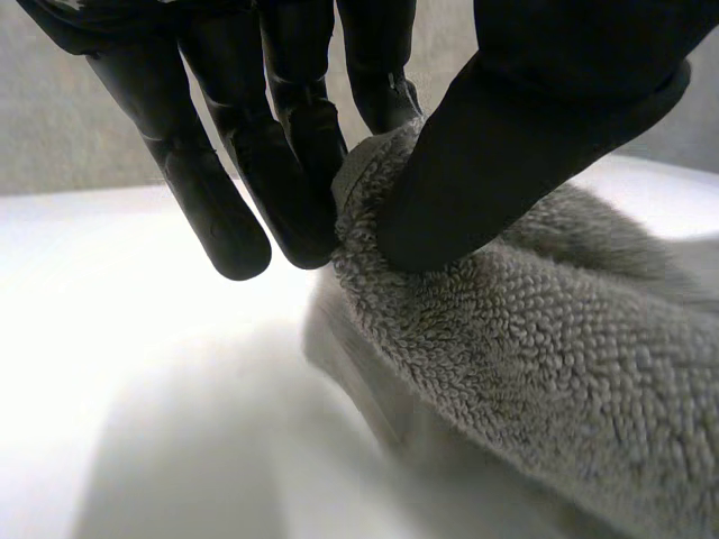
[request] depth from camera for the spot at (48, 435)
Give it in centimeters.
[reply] Approx. 20.2cm
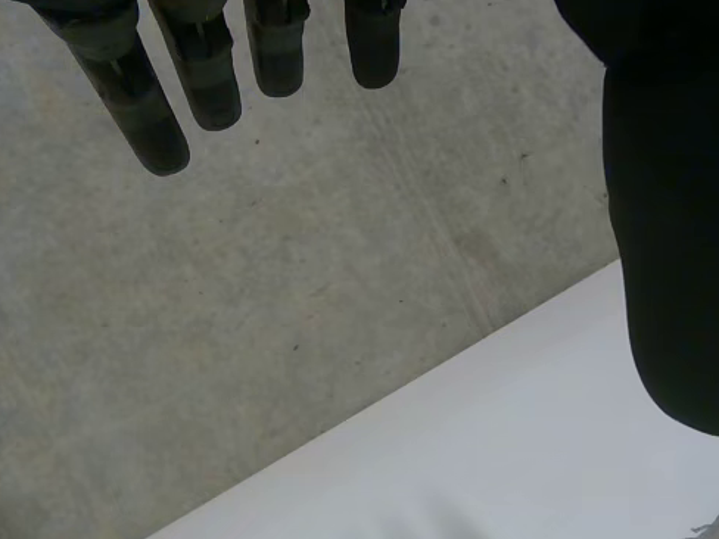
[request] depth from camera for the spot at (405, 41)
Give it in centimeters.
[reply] Approx. 67.4cm
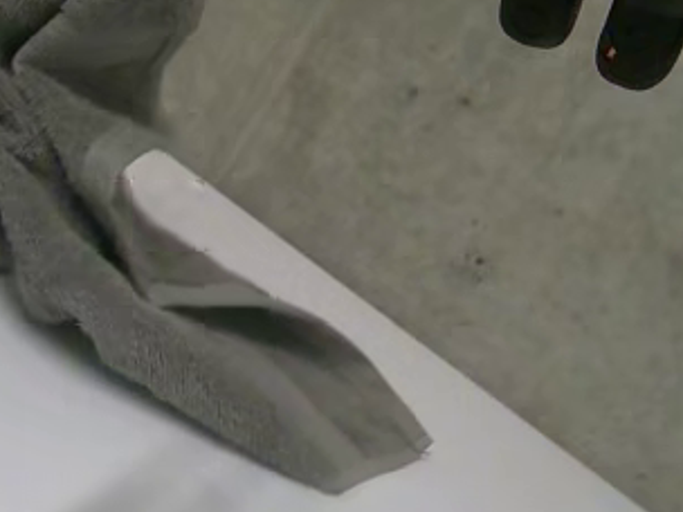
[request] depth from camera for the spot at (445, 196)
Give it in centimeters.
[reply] Approx. 67.5cm
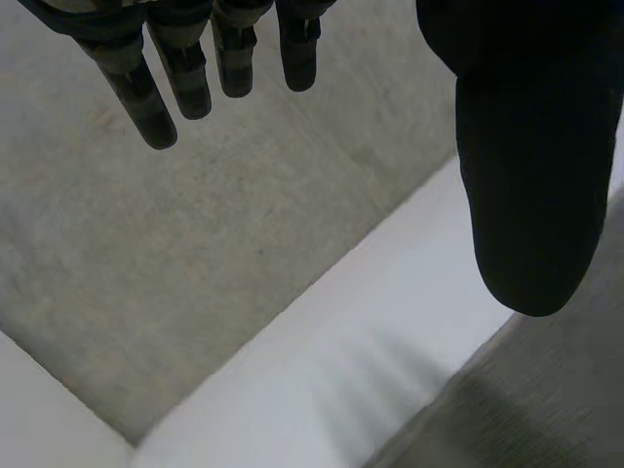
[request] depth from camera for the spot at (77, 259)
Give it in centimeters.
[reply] Approx. 57.9cm
